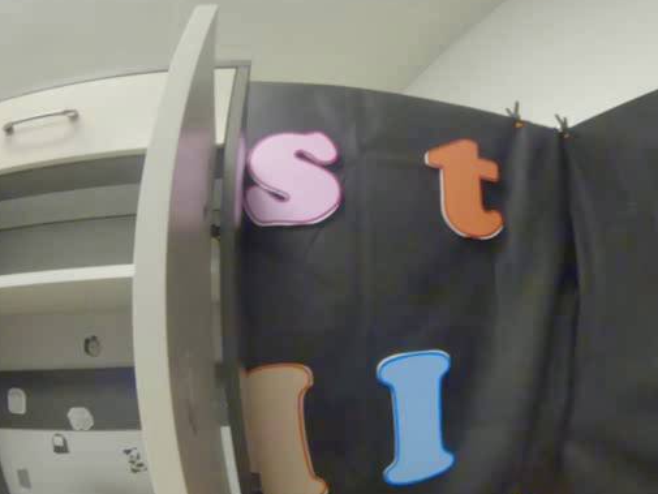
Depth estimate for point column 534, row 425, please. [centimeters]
75.0 centimeters
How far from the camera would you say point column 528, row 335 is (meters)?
0.791 meters
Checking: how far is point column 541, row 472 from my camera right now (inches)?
28.3 inches
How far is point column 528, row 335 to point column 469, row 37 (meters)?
2.425 meters
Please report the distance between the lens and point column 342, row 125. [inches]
36.4 inches
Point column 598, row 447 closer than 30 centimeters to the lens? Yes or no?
no
